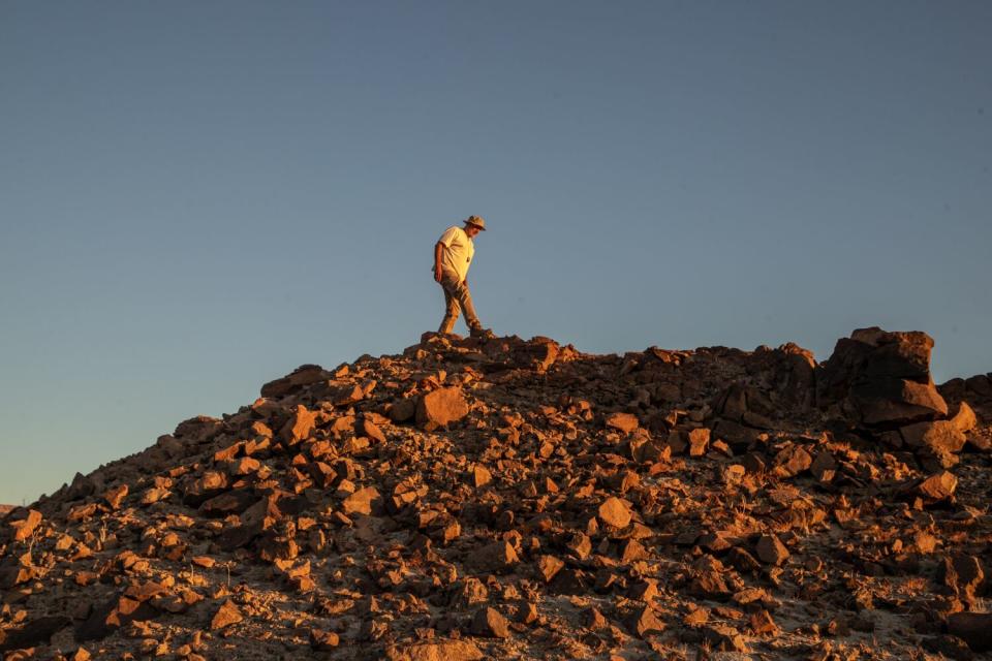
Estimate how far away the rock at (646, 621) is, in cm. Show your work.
Opposite edges: (638, 610), (656, 634)
Actual size: about 24.0 cm
Size in pixels = sqrt((656 - 638)^2 + (634 - 610)^2) = 30 px
Focal length: about 930 px
Distance from the camera = focal length * actual size / size in pixels = 930 * 24.0 / 30 = 744.0 cm
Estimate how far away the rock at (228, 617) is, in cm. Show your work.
Opposite edges: (208, 627), (238, 607)
Actual size: about 29.4 cm
Size in pixels = sqrt((238 - 208)^2 + (627 - 607)^2) = 36 px
Distance from the camera = focal length * actual size / size in pixels = 930 * 29.4 / 36 = 759.5 cm
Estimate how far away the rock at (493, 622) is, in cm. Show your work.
Opposite edges: (471, 625), (509, 625)
Actual size: about 29.6 cm
Size in pixels = 509 - 471 = 38 px
Distance from the camera = focal length * actual size / size in pixels = 930 * 29.6 / 38 = 724.4 cm
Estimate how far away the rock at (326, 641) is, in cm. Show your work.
Opposite edges: (309, 640), (340, 640)
Actual size: about 23.7 cm
Size in pixels = 340 - 309 = 31 px
Distance from the camera = focal length * actual size / size in pixels = 930 * 23.7 / 31 = 711.0 cm
